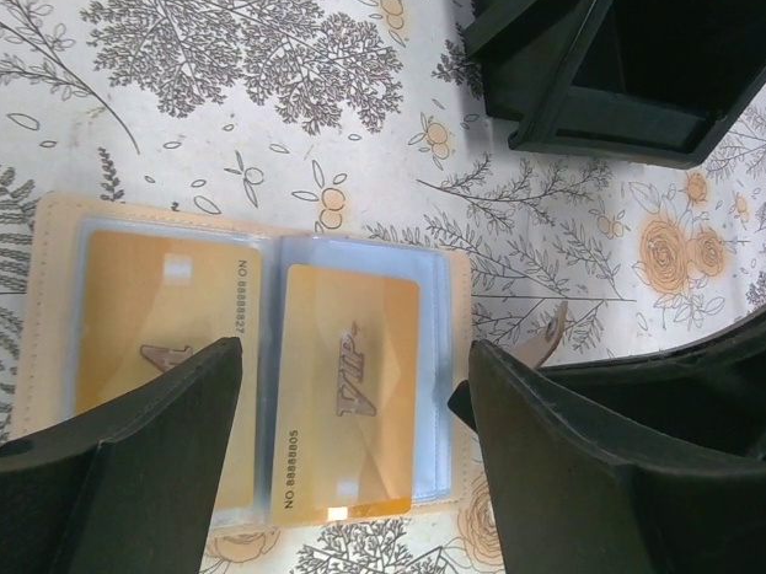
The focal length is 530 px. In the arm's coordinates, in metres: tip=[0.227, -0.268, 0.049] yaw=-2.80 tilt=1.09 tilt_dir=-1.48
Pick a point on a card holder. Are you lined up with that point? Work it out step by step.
Card holder: at (344, 309)
Where the gripper would land if lowered vertically: (312, 353)
Offset right in the image ≈ 0.012 m
Offset up in the image ≈ 0.016 m
Image right, in the arm's axes = (cos(yaw), sin(yaw)) = (cos(-2.80), sin(-2.80)) = (-0.942, -0.335)
Image up, in the arm's axes = (-sin(yaw), cos(yaw)) = (0.335, -0.942)
Move = offset right * image right + offset up * image up = 0.012 * (-0.942, -0.335) + 0.016 * (0.335, -0.942) = (-0.006, -0.019) m
Target = tip + move = (0.227, -0.268) + (-0.006, -0.019) = (0.221, -0.287) m
Distance to move = sqrt((-0.006)^2 + (-0.019)^2) = 0.01992 m
Lined up (within 0.02 m)? 0.01992 < 0.02, so yes
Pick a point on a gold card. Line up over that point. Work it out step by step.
Gold card: at (344, 427)
Where the gripper would land if lowered vertically: (312, 353)
Offset right in the image ≈ 0.012 m
Offset up in the image ≈ -0.026 m
Image right, in the arm's axes = (cos(yaw), sin(yaw)) = (cos(-2.80), sin(-2.80)) = (-0.942, -0.335)
Image up, in the arm's axes = (-sin(yaw), cos(yaw)) = (0.335, -0.942)
Move = offset right * image right + offset up * image up = 0.012 * (-0.942, -0.335) + (-0.026) * (0.335, -0.942) = (-0.020, 0.020) m
Target = tip + move = (0.227, -0.268) + (-0.020, 0.020) = (0.207, -0.248) m
Distance to move = sqrt((-0.020)^2 + 0.020^2) = 0.028 m
Lined up before moving (within 0.02 m)? 0.028 >= 0.02, so no
